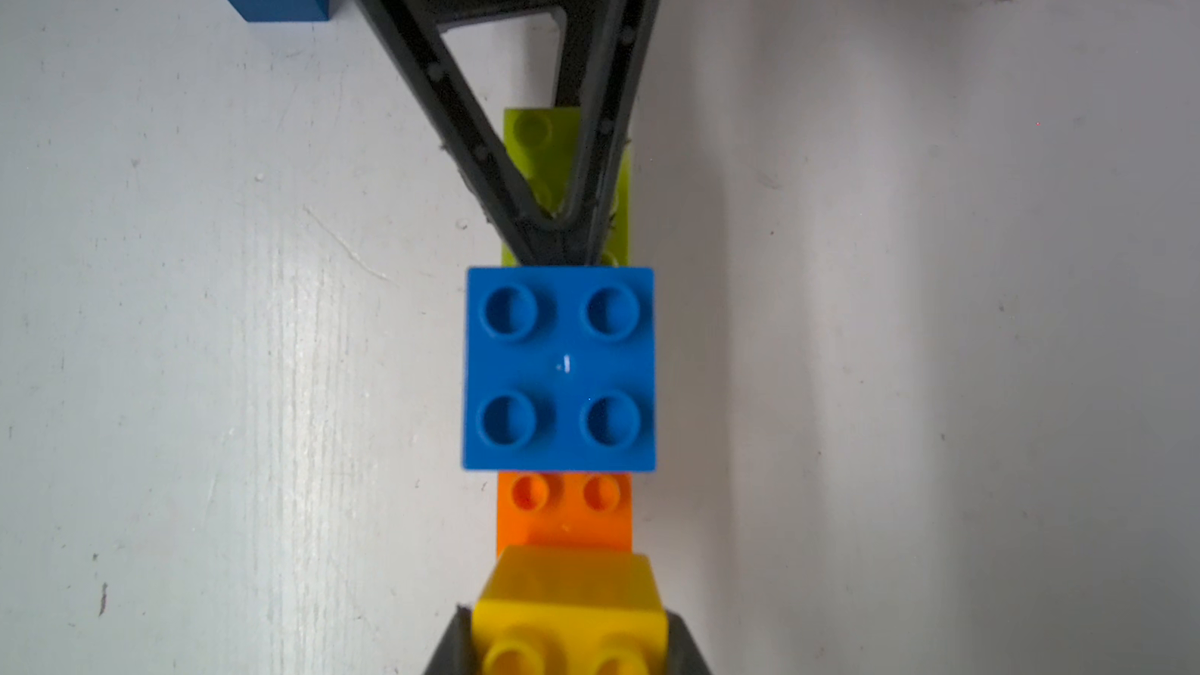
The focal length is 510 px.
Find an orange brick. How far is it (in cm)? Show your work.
Pixel: (557, 508)
Edges: (498, 513), (631, 513)
Span in the image = 631 − 498 = 133 px
Actual span ≈ 2.7 cm
Distance = focal length × actual span / span in the image = 510 × 2.7 / 133 = 10.4 cm
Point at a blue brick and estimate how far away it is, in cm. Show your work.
Pixel: (562, 328)
Edges: (466, 369), (654, 369)
Span in the image = 654 − 466 = 188 px
Actual span ≈ 3.0 cm
Distance = focal length × actual span / span in the image = 510 × 3.0 / 188 = 8.1 cm
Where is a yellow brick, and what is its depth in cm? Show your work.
Pixel: (567, 625)
Edges: (474, 645), (665, 654)
Span in the image = √((665 − 474)² + (654 − 645)²) = 191 px
Actual span ≈ 3.0 cm
Distance = focal length × actual span / span in the image = 510 × 3.0 / 191 = 8.0 cm
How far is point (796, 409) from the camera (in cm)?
17.6
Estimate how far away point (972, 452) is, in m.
0.17
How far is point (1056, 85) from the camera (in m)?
0.19
